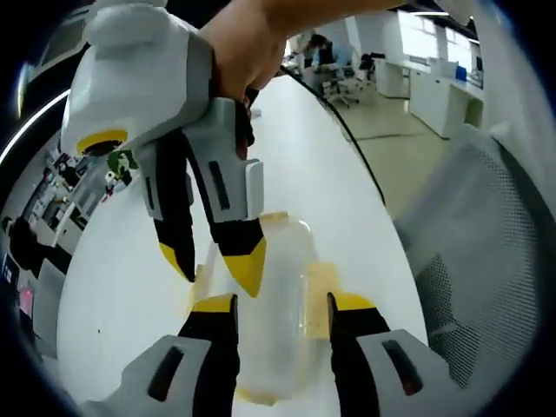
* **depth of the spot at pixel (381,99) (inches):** 102
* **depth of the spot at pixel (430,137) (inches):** 64
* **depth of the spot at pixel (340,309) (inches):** 3
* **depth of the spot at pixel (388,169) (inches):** 56
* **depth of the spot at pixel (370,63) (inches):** 97
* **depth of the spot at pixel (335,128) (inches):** 17
